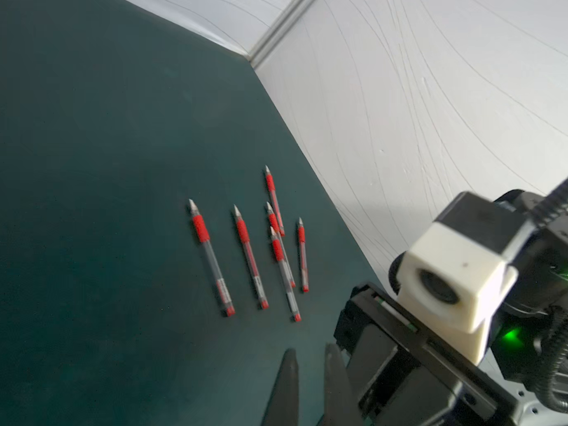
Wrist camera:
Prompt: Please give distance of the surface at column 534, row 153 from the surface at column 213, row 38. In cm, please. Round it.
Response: approximately 71cm

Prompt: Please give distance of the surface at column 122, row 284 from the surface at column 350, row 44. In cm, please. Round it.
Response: approximately 66cm

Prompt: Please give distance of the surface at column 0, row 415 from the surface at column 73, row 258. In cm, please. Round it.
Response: approximately 10cm

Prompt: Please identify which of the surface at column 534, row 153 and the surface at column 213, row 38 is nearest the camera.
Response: the surface at column 534, row 153

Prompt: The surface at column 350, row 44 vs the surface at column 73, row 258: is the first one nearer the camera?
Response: nope

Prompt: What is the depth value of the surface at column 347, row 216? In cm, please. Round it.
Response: approximately 72cm

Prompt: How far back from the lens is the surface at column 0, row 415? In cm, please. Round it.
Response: approximately 17cm

